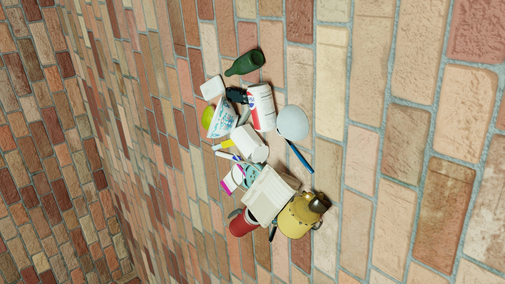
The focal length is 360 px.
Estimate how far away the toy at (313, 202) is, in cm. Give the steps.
Edge pixels: (304, 190), (323, 214)
Real span ≈ 8.6 cm
Span in pixels = √((323 - 304)² + (214 - 190)²) = 31 px
Distance from the camera = focal length × real span / span in pixels = 360 × 8.6 / 31 = 99.9 cm
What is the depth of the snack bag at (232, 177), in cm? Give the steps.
Edge pixels: (242, 167), (224, 190)
Real span ≈ 10.9 cm
Span in pixels = √((242 - 224)² + (190 - 167)²) = 29 px
Distance from the camera = focal length × real span / span in pixels = 360 × 10.9 / 29 = 135.3 cm
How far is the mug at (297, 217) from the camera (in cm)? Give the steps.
Edge pixels: (279, 230), (309, 201)
Real span ≈ 12.3 cm
Span in pixels = √((309 - 279)² + (230 - 201)²) = 42 px
Distance from the camera = focal length × real span / span in pixels = 360 × 12.3 / 42 = 105.4 cm
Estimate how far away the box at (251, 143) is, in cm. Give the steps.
Edge pixels: (236, 127), (264, 161)
Real span ≈ 14.1 cm
Span in pixels = √((264 - 236)² + (161 - 127)²) = 44 px
Distance from the camera = focal length × real span / span in pixels = 360 × 14.1 / 44 = 115.4 cm
